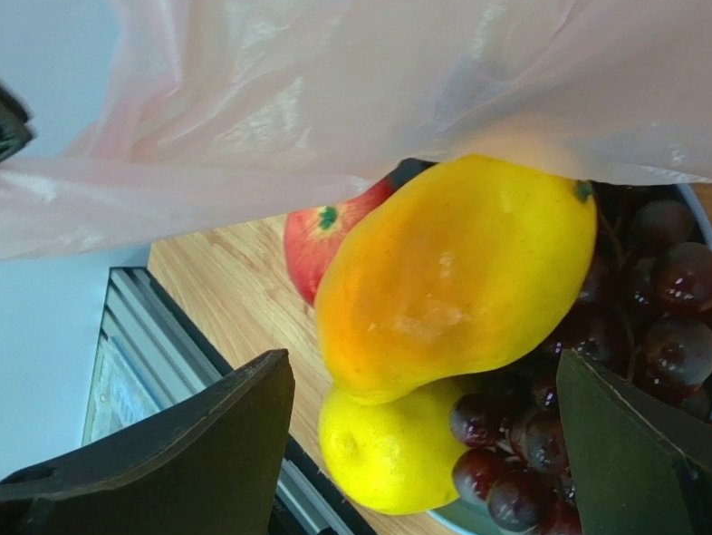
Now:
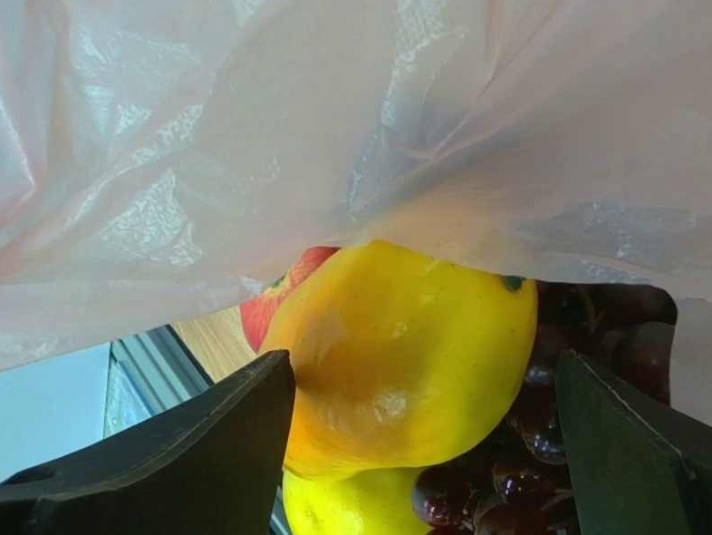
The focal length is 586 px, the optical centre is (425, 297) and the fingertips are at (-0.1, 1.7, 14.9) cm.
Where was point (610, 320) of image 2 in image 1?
[642, 250]
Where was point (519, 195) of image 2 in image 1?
[587, 118]
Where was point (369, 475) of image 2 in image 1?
[413, 398]
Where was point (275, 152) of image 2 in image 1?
[386, 71]
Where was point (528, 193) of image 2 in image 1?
[595, 117]
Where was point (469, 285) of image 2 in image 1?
[546, 193]
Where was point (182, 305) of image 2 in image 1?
[298, 195]
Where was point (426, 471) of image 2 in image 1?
[464, 396]
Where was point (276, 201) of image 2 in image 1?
[381, 115]
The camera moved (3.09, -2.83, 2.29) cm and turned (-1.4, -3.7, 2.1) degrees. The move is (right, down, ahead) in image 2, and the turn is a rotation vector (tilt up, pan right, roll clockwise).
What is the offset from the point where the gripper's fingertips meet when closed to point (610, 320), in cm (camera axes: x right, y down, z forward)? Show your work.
In image 1: (642, 250)
Lens distortion: small
Without the rotation = (642, 250) rotated by (1.4, 3.7, -2.1) degrees = (685, 225)
Disparity in y = 225 − 320 = -95 px
Pixels from centre = 225 − 297 = -72 px
Depth = (focal length × move down − pixels from centre × move ahead) / disparity = (586 × (-2.83) − (-72) × 2.29) / (-95) = (-1658.38 − (-164.88)) / (-95) = -1493.5 / (-95) = 15.7 cm
Right of the camera = (x − centre x) × depth / focal length = (610 − 425) × 15.7 / 586 = 5.0 cm
Down from the camera = (y − centre y) × depth / focal length = (320 − 297) × 15.7 / 586 = 0.6 cm
From the fingertips = (right, down, depth) − fingertips = (5.0, 0.6, 15.7) − (-0.1, 1.7, 14.9) = (5.1, -1.1, 0.8) cm
Between the fingers? no
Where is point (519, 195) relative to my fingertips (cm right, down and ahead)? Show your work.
In image 1: (587, 118)
Lens distortion: small
Without the rotation = (587, 118) rotated by (1.4, 3.7, -2.1) degrees = (623, 92)
Disparity in x = 623 − 519 = 104 px
Pixels from centre = 623 − 425 = 198 px
Depth = (focal length × move right − pixels from centre × move ahead) / disparity = (586 × 3.09 − 198 × 2.29) / 104 = (1810.74 − 453.42) / 104 = 1357.32 / 104 = 13.1 cm
Right of the camera = (x − centre x) × depth / focal length = (519 − 425) × 13.1 / 586 = 2.1 cm
Down from the camera = (y − centre y) × depth / focal length = (195 − 297) × 13.1 / 586 = -2.3 cm
From the fingertips = (right, down, depth) − fingertips = (2.1, -2.3, 13.1) − (-0.1, 1.7, 14.9) = (2.2, -4.0, -1.8) cm
Between the fingers? no
